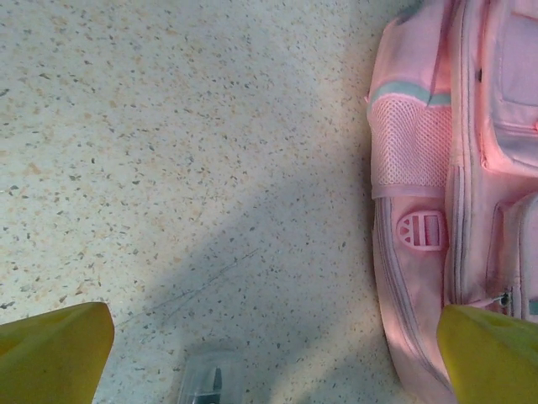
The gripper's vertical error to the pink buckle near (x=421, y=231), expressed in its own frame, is 7.4 cm down.
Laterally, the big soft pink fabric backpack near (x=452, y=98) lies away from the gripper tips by 14.6 cm right.
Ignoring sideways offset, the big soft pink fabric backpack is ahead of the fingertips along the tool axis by 21.2 cm.
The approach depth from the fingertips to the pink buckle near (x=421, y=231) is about 16.9 cm.
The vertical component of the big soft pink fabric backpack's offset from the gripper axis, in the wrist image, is 2.7 cm up.
